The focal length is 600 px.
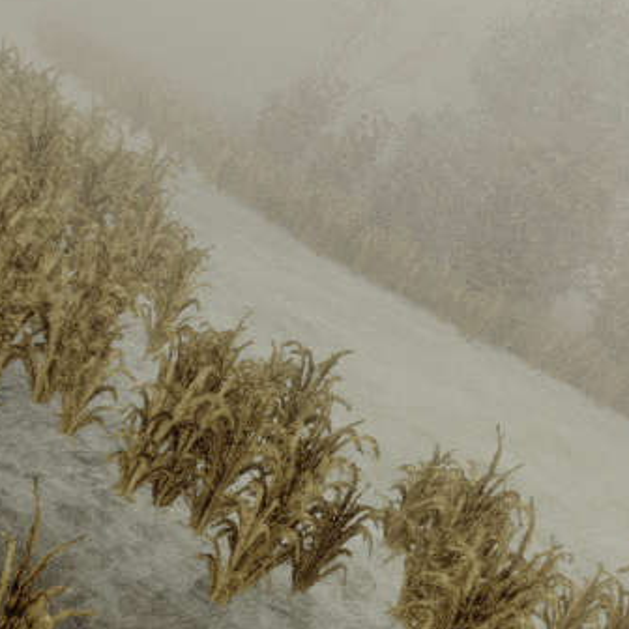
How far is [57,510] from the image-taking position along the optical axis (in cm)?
471

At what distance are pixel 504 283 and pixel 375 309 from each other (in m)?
7.11

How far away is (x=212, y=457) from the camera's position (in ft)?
15.3

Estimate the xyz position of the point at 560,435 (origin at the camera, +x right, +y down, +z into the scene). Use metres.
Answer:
(6.30, 3.11, 14.69)

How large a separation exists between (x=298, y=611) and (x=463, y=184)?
24645mm

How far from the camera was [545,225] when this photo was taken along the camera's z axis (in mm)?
21547

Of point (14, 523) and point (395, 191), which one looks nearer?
point (14, 523)

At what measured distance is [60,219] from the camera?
6.79 m

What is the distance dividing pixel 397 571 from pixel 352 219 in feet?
55.0

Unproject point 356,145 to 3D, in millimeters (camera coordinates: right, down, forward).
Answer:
(1830, -6881, 26042)

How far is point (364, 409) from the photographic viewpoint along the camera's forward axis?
392 inches

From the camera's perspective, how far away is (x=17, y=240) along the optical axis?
591cm

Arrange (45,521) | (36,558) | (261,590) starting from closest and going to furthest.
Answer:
(36,558) → (45,521) → (261,590)

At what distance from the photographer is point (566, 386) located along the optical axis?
20.7 m

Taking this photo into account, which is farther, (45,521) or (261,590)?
(261,590)

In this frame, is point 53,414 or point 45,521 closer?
point 45,521

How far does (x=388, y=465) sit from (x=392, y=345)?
642 cm

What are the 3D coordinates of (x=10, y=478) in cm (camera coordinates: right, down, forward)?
(-244, 134, 483)

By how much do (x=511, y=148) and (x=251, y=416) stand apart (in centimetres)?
1961

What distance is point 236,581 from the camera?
4.37 metres

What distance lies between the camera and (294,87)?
99.0ft

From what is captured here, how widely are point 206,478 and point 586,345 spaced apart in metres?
19.1

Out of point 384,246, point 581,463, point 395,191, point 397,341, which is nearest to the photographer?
point 581,463
